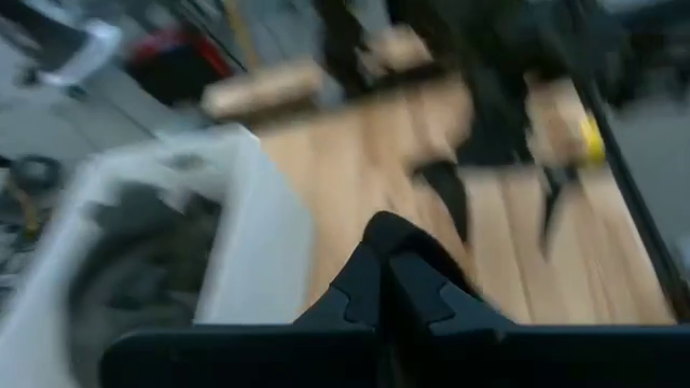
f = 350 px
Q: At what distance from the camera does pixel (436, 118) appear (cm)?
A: 62.3cm.
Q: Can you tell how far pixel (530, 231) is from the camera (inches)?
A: 18.4in.
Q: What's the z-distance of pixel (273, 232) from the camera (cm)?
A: 45.0cm.
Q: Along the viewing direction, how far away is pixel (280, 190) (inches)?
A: 18.9in.
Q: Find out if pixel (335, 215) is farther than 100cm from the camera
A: No.
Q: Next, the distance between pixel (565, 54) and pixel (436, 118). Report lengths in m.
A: 0.372m.
